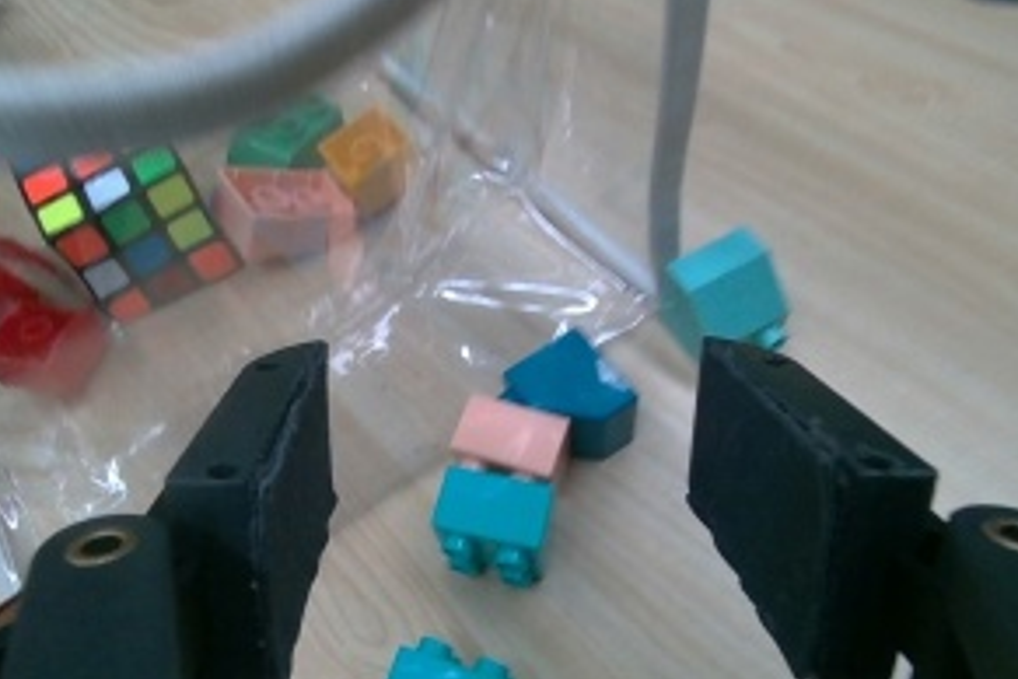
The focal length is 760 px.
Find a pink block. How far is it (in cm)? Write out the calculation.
Location: (509, 439)
Endpoints: (460, 424), (568, 452)
Span in the image = √((568 − 460)² + (452 − 424)²) = 112 px
Real span ≈ 3.3 cm
Distance from the camera = focal length × real span ÷ span in the image = 760 × 3.3 ÷ 112 = 22.4 cm
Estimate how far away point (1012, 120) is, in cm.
30.0
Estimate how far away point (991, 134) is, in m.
0.298
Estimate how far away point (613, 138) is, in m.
0.326
